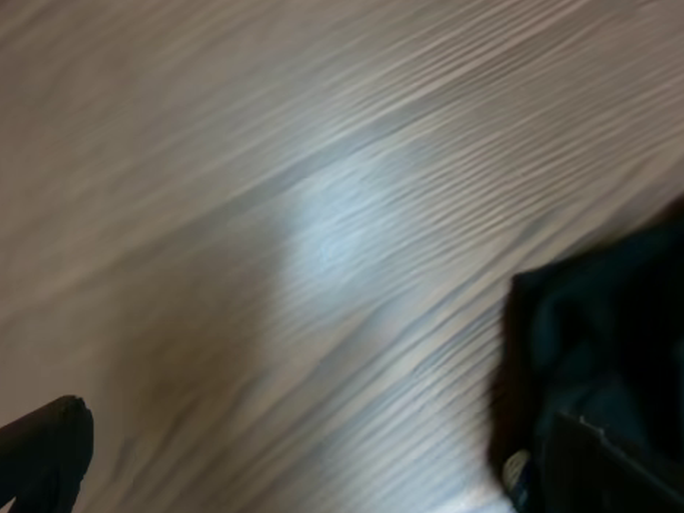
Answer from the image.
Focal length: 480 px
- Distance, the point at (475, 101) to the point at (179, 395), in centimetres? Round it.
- About 24 centimetres.
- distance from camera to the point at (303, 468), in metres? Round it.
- About 0.27 metres from the camera.
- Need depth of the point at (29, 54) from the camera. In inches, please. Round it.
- 10 inches from the camera.
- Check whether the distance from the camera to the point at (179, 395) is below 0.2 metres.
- no
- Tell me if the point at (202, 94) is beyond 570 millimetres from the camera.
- no
